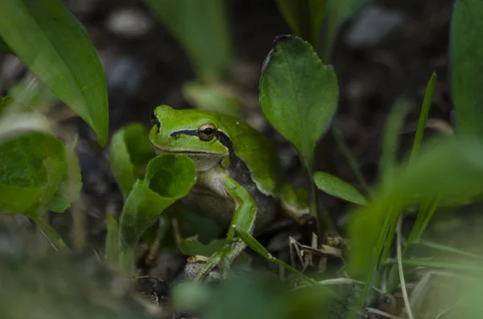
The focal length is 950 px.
Input: camera to the small pebble at (373, 26) distance pls
(Unit: cm) Answer in a sentence.
Output: It's about 33.3 cm away.
Input: The broad green leaf at (299, 93) — how wide is it in reality, in cm? Answer in a sentence.
Output: It's about 1.7 cm across.
Input: Determine the length of the small pebble at (373, 26). (Unit: cm) Answer in a sentence.
Output: I make the small pebble at (373, 26) about 2.2 cm.
